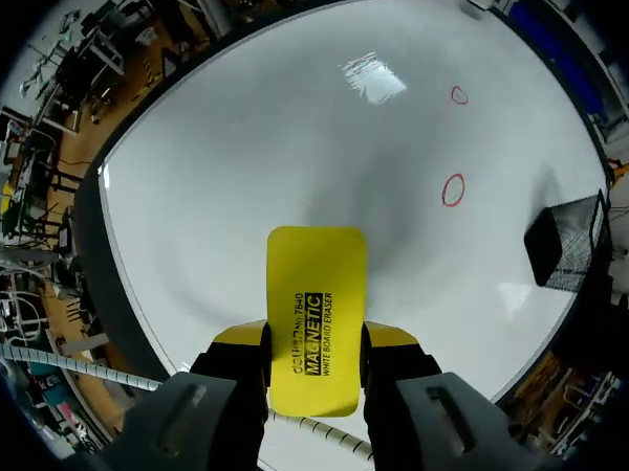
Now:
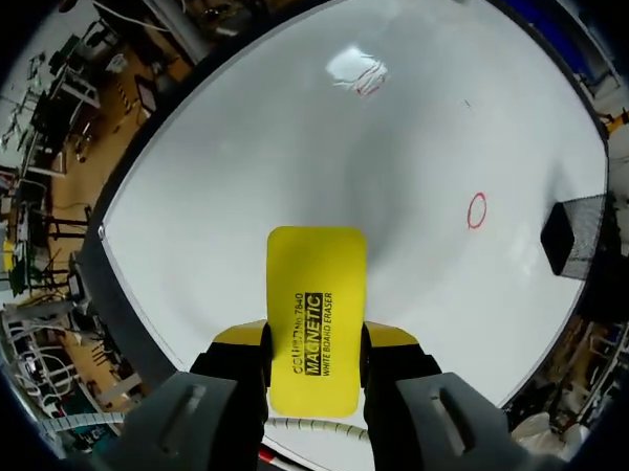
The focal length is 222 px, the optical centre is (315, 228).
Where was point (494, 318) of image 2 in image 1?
[465, 312]
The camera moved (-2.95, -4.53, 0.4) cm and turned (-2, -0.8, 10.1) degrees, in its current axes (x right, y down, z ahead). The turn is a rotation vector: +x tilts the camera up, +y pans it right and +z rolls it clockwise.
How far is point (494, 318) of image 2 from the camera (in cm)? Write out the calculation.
Same point in image 1: (465, 312)
Lens distortion: too large to triangulate
Depth by eye ≈ 15.7 cm
